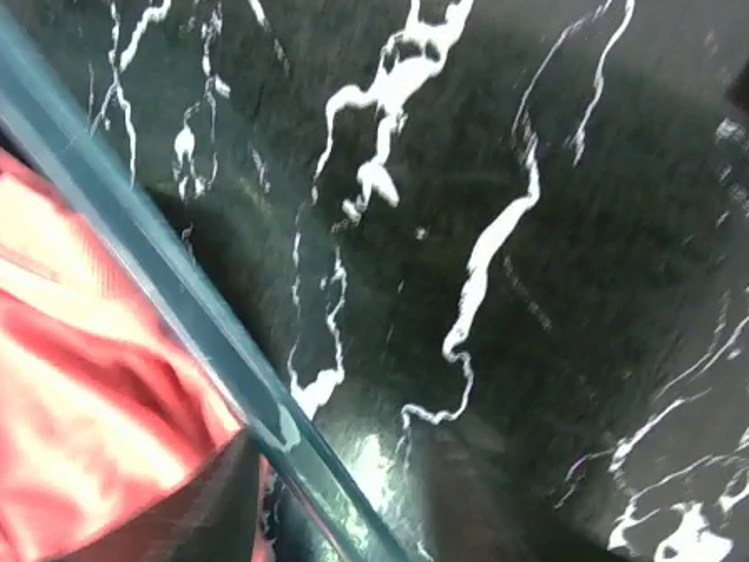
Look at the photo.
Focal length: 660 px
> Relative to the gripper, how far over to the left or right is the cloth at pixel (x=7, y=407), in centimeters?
left: 9.6
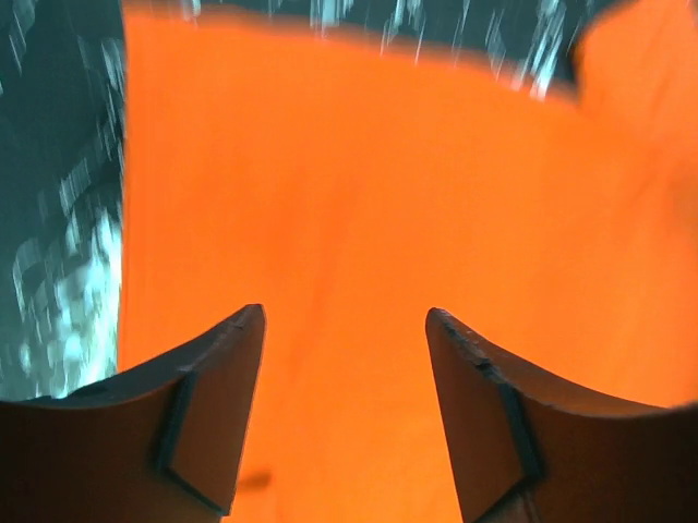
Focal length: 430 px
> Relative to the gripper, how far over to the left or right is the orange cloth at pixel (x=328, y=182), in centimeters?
left: 1.5
